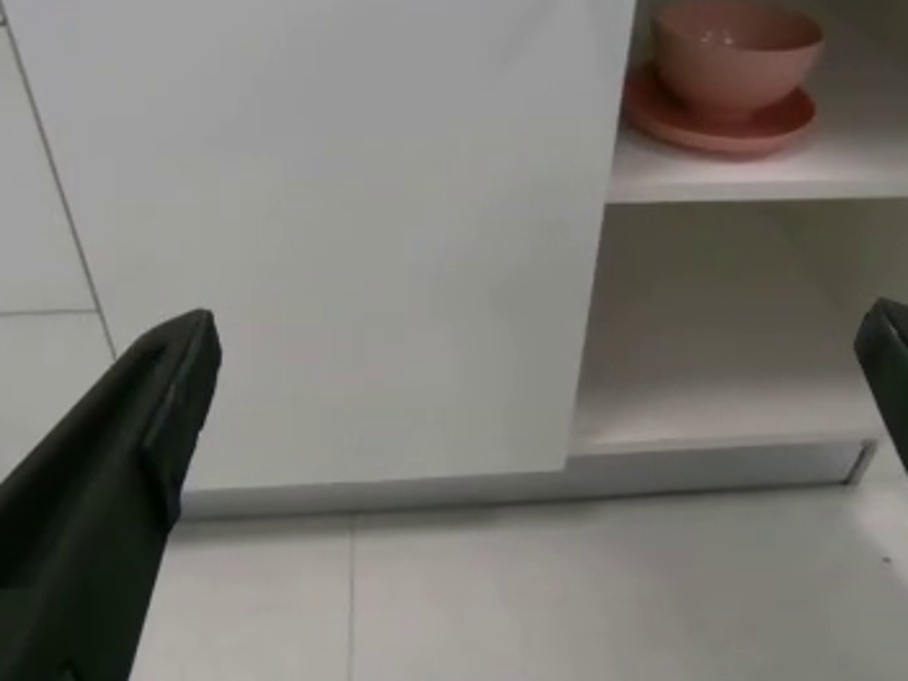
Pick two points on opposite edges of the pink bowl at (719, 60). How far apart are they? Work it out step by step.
Physical size ≈ 12.7 cm
Endpoints: (656, 60), (816, 60)
Size in pixels = 816 − 656 = 160 px
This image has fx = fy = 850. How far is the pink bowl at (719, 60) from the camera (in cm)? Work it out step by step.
Depth = focal length × physical size ÷ size in pixels = 850 × 12.7 ÷ 160 = 67.5 cm
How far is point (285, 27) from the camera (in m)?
0.521
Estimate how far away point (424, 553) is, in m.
0.857
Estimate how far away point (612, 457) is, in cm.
87.5
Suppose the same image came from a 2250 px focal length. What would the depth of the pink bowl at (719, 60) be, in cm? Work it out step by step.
Depth = focal length × physical size ÷ size in pixels = 2250 × 12.7 ÷ 160 = 178.6 cm
